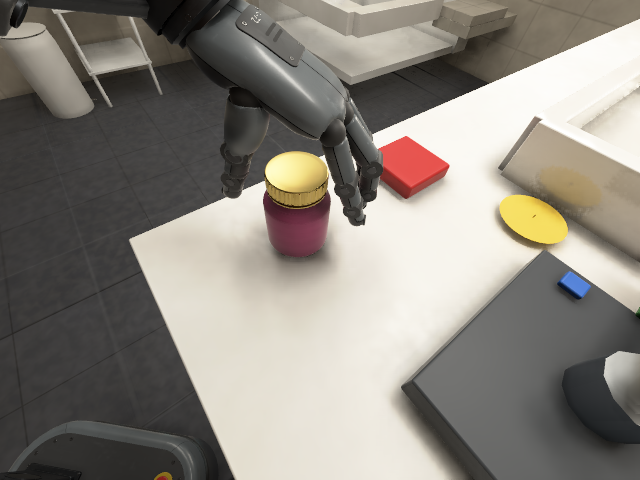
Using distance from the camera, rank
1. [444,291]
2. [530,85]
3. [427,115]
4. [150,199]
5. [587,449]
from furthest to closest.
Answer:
1. [150,199]
2. [530,85]
3. [427,115]
4. [444,291]
5. [587,449]

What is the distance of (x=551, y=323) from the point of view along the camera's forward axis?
23.0 cm

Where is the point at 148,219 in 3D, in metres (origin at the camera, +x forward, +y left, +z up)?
(1.439, 0.889, 0.106)

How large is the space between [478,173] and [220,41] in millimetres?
363

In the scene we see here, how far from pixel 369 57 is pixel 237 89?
249.8 cm

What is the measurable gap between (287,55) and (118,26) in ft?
9.53

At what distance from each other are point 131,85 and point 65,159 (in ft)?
3.06

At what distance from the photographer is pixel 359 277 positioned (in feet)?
0.92

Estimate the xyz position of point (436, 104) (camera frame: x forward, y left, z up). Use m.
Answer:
(2.311, -0.970, 1.128)

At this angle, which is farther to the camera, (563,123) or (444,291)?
(563,123)

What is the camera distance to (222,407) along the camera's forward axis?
0.21 meters

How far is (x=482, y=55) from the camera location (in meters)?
2.54

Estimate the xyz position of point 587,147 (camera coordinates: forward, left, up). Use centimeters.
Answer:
(30.0, -28.9, 10.0)

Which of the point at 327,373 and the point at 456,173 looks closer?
the point at 327,373

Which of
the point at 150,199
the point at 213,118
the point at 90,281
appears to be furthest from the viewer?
the point at 213,118

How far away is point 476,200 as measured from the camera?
355 mm

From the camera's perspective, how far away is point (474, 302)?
10.65 inches

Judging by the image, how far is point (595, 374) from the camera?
18.0 cm

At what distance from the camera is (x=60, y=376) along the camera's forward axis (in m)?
1.00

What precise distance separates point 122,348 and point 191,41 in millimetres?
1257

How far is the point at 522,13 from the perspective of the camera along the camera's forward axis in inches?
86.28

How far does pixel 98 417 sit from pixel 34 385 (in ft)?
0.91

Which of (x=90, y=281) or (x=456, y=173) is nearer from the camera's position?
(x=456, y=173)
